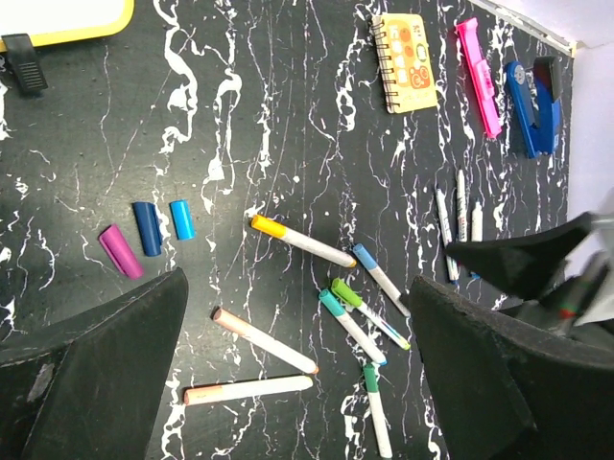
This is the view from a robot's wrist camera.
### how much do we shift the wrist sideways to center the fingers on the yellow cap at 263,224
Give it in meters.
0.032 meters left

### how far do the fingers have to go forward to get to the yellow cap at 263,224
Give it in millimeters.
about 135 millimeters

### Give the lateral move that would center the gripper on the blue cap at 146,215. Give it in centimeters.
11.2 centimeters left

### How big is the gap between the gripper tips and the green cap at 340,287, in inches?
about 9.3 inches

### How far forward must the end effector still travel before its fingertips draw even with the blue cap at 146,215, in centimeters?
about 10.4 centimeters

